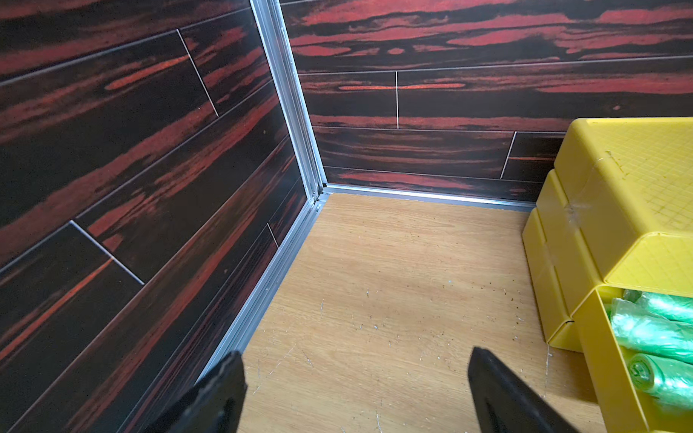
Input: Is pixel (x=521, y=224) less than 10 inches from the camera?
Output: no
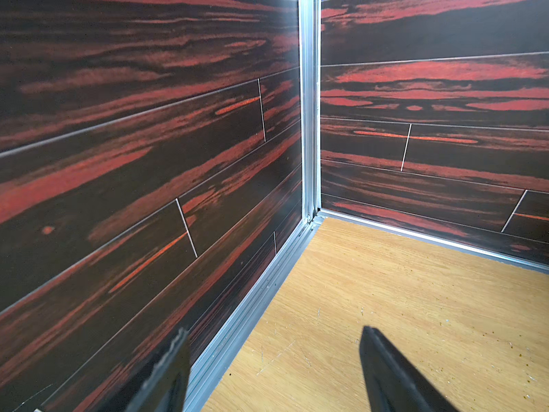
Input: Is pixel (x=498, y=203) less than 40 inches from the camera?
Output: yes
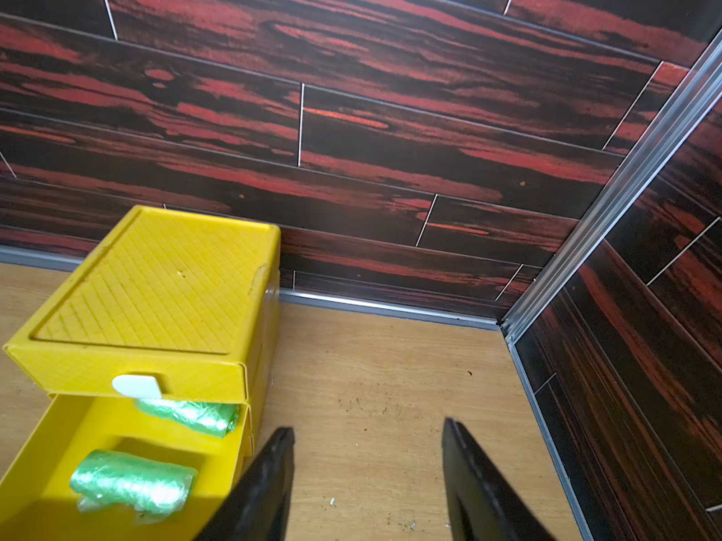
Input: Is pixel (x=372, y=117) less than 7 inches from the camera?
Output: no
